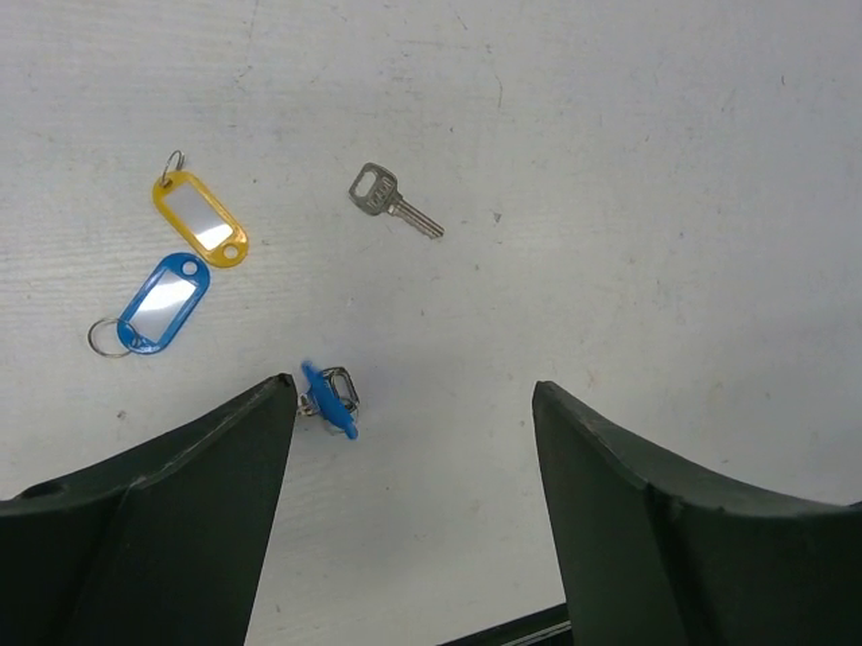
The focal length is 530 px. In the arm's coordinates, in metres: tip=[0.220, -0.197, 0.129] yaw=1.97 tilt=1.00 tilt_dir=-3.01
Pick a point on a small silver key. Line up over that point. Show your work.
Small silver key: at (353, 386)
Spot straight below the gripper: (331, 377)
Gap right in the image ≈ 0.011 m
Gap up in the image ≈ -0.005 m
Image right, in the arm's axes = (cos(yaw), sin(yaw)) = (cos(1.97), sin(1.97)) = (-0.389, 0.921)
Image up, in the arm's axes = (-sin(yaw), cos(yaw)) = (-0.921, -0.389)
Move = gap right × image right + gap up × image up = 0.011 × (-0.389, 0.921) + (-0.005) × (-0.921, -0.389) = (0.000, 0.012) m
New position = tip + move = (0.220, -0.197) + (0.000, 0.012) = (0.220, -0.185) m
Distance to move = √(0.000² + 0.012²) = 0.012 m
Already lined up (within 0.02 m)? 0.012 < 0.02, so yes
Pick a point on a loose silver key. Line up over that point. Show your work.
Loose silver key: at (393, 202)
Spot straight below the gripper: (331, 377)
Gap right in the image ≈ 0.030 m
Gap up in the image ≈ 0.088 m
Image right, in the arm's axes = (cos(yaw), sin(yaw)) = (cos(1.97), sin(1.97)) = (-0.389, 0.921)
Image up, in the arm's axes = (-sin(yaw), cos(yaw)) = (-0.921, -0.389)
Move = gap right × image right + gap up × image up = 0.030 × (-0.389, 0.921) + 0.088 × (-0.921, -0.389) = (-0.093, -0.007) m
New position = tip + move = (0.220, -0.197) + (-0.093, -0.007) = (0.127, -0.204) m
Distance to move = √((-0.093)² + (-0.007)²) = 0.093 m
Already lined up (within 0.02 m)? 0.093 ≥ 0.02, so no
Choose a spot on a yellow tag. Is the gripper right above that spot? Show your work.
Yellow tag: at (200, 220)
Spot straight below the gripper: (331, 377)
Gap right in the image ≈ -0.061 m
Gap up in the image ≈ 0.070 m
Image right, in the arm's axes = (cos(yaw), sin(yaw)) = (cos(1.97), sin(1.97)) = (-0.389, 0.921)
Image up, in the arm's axes = (-sin(yaw), cos(yaw)) = (-0.921, -0.389)
Move = gap right × image right + gap up × image up = -0.061 × (-0.389, 0.921) + 0.070 × (-0.921, -0.389) = (-0.041, -0.083) m
New position = tip + move = (0.220, -0.197) + (-0.041, -0.083) = (0.179, -0.280) m
Distance to move = √((-0.041)² + (-0.083)²) = 0.093 m
Lined up (within 0.02 m)? 0.093 ≥ 0.02, so no
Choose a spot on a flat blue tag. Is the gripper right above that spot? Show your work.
Flat blue tag: at (163, 303)
Spot straight below the gripper: (331, 377)
Gap right in the image ≈ -0.074 m
Gap up in the image ≈ 0.032 m
Image right, in the arm's axes = (cos(yaw), sin(yaw)) = (cos(1.97), sin(1.97)) = (-0.389, 0.921)
Image up, in the arm's axes = (-sin(yaw), cos(yaw)) = (-0.921, -0.389)
Move = gap right × image right + gap up × image up = -0.074 × (-0.389, 0.921) + 0.032 × (-0.921, -0.389) = (-0.001, -0.081) m
New position = tip + move = (0.220, -0.197) + (-0.001, -0.081) = (0.219, -0.278) m
Distance to move = √((-0.001)² + (-0.081)²) = 0.081 m
Lined up (within 0.02 m)? 0.081 ≥ 0.02, so no
